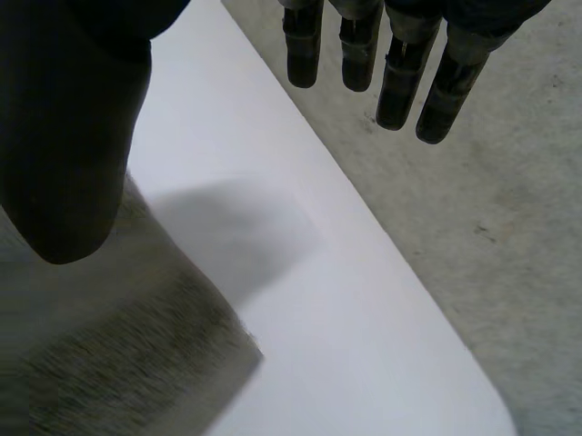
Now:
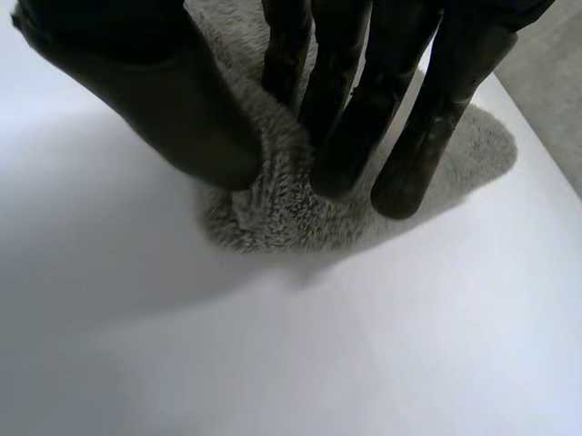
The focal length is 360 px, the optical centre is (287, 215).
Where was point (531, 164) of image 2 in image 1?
[272, 136]
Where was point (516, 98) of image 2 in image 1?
[276, 72]
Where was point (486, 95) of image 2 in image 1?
[231, 66]
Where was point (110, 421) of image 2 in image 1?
out of view
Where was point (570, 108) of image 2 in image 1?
[321, 80]
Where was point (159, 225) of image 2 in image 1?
out of view
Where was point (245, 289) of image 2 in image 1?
out of view
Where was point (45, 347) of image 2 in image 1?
out of view
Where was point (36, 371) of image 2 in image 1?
out of view
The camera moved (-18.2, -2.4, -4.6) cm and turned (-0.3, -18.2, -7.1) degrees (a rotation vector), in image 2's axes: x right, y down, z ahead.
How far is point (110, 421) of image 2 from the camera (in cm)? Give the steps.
Match in image 1: out of view, so can't triangulate
Depth by eye ≈ 9.3 cm
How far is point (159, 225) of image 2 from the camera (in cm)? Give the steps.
Match in image 1: out of view, so can't triangulate
Depth by eye ≈ 12.7 cm
